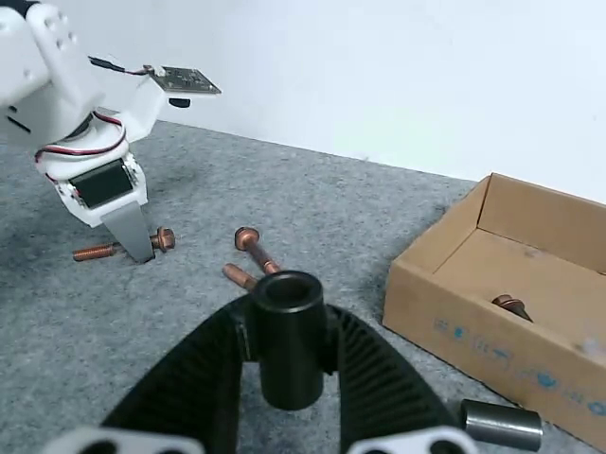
[request] From the camera, how far is the white wall at (397, 75)? Reply in plain English.
[reply] It's about 16.7 inches away.
[request] Report the depth value at the black sleeve at (285, 383). Reply in plain English.
[reply] 4.7 inches or so.
[request] How far from the camera would you say the box at (492, 350) is? Reply in plain English.
[reply] Looks like 8.7 inches.
[request] how far is it the white wall at (397, 75) to the box at (492, 350)
Reply in plain English.
[reply] Somewhere around 11.6 inches.
[request] Does the surface at (564, 312) lie beyond 8 inches of the camera?
[reply] Yes
[request] Camera-to-surface at (247, 226) range? Reply in plain English.
[reply] The camera is 14.5 inches from the surface at (247, 226).
